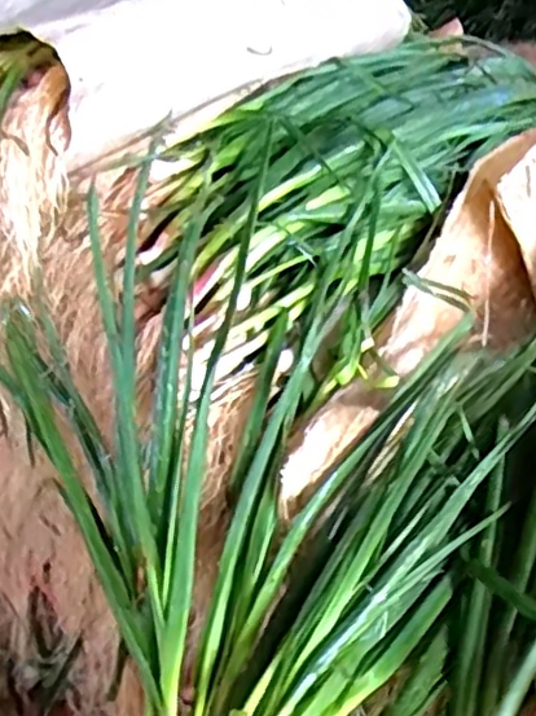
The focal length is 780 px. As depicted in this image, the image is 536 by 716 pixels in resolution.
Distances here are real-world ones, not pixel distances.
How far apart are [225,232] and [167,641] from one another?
299mm

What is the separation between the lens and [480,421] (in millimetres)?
553

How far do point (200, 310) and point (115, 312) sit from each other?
0.208 feet

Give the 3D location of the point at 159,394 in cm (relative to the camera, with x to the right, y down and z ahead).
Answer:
(-7.0, 2.3, 50.7)

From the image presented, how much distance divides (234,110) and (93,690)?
63.5 cm

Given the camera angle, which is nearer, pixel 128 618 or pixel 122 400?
pixel 128 618

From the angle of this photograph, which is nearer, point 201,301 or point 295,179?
point 201,301

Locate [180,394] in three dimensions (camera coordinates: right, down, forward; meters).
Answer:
(-0.058, 0.024, 0.525)

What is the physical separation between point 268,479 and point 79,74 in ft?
1.127

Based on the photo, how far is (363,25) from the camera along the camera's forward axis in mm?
893

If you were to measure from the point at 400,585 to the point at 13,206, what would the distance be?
41.1cm

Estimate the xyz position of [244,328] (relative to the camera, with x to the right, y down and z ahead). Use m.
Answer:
(-0.016, -0.021, 0.555)

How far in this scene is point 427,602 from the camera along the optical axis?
0.470 meters

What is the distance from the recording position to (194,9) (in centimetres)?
71.5

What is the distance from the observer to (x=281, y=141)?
2.241ft

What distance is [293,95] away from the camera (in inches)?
27.93

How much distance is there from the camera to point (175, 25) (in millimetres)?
692

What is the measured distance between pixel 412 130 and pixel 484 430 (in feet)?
0.848

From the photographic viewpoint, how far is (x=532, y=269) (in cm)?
65.1

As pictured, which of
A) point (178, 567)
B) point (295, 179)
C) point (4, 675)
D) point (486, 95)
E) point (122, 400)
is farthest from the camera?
point (4, 675)

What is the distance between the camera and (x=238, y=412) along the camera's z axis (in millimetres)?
534

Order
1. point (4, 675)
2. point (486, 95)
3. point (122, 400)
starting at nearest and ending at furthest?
1. point (122, 400)
2. point (486, 95)
3. point (4, 675)
